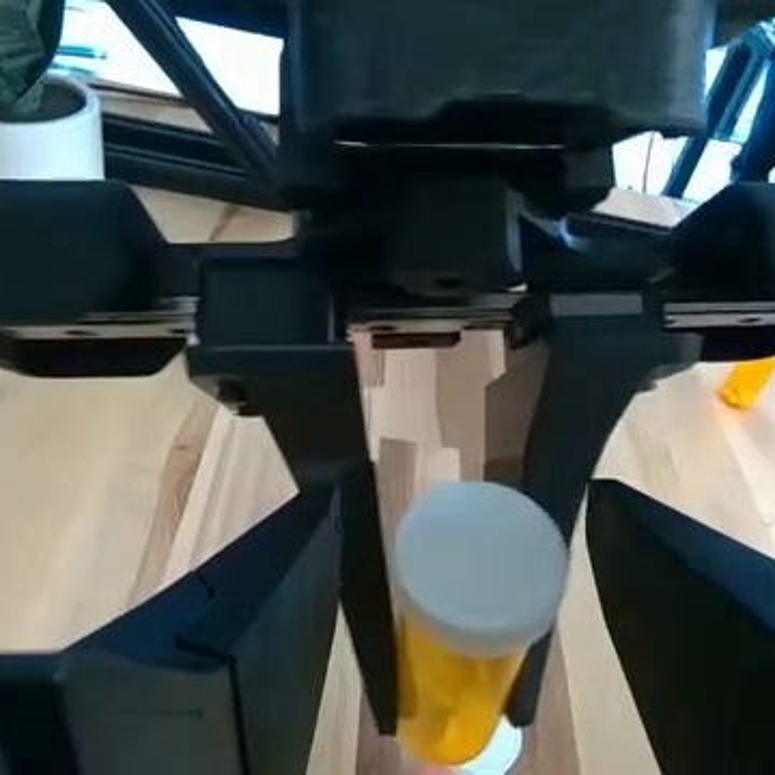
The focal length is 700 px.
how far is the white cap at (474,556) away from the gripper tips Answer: around 0.8 centimeters
